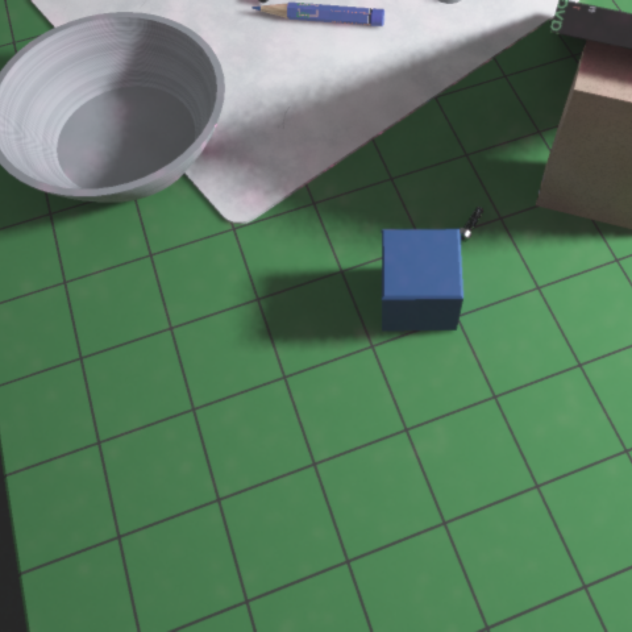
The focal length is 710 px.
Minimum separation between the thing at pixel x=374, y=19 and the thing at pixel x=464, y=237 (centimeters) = 15
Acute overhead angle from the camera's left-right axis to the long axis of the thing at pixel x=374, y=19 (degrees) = 9
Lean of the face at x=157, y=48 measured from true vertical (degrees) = 31
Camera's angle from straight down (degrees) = 26
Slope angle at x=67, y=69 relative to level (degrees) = 58
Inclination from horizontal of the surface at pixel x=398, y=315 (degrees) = 90
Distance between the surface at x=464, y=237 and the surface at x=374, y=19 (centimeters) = 16
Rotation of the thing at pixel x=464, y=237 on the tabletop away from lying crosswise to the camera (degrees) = 57
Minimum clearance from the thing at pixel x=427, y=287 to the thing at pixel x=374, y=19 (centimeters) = 17
